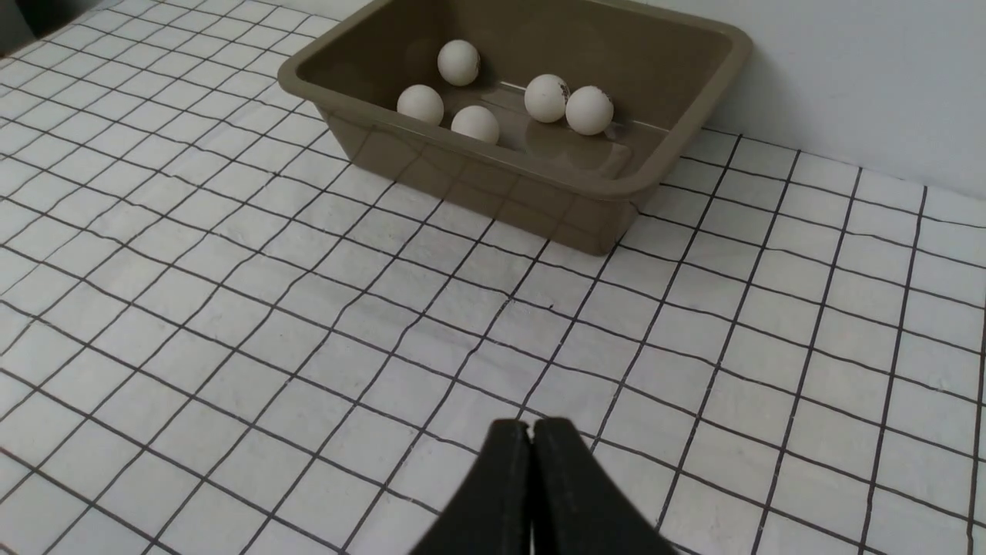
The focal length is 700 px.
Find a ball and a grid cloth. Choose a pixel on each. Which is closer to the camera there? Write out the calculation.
Ball: at (457, 55), depth ≈ 64.9 cm
Grid cloth: at (282, 326), depth ≈ 48.6 cm
Comparison: 48.6 < 64.9
Answer: grid cloth
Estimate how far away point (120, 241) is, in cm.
55.8
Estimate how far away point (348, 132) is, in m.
0.56
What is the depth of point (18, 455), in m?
0.43
